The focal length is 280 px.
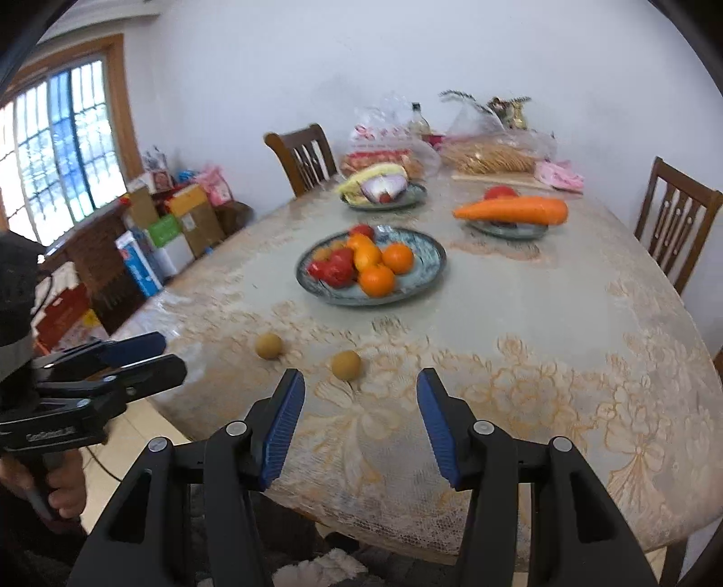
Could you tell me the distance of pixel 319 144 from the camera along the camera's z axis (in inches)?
42.72

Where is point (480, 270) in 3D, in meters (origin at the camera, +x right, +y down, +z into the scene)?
(0.139, -0.039, 0.306)

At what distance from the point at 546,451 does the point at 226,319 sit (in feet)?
1.044

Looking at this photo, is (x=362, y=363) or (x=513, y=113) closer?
(x=362, y=363)

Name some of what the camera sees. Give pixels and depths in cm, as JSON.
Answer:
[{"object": "carrot", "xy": [510, 210], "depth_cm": 34.4}, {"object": "crinkled plastic bags", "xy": [391, 149], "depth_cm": 65.1}]

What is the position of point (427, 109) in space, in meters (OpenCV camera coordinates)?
(0.294, -0.876, 1.012)

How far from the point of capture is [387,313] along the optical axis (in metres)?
0.268

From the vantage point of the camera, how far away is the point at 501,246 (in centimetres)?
34.6

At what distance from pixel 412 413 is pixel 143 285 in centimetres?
161.7

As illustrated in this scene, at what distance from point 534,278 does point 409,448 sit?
243mm

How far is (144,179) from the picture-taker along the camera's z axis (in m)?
1.241

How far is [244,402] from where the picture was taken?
20.3cm

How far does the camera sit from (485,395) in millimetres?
181

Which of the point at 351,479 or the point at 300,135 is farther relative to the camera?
the point at 300,135

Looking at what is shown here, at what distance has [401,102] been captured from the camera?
79.1 centimetres

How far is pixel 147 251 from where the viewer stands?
48.67 inches

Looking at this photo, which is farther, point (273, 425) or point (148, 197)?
point (148, 197)

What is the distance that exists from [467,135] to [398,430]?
847 millimetres
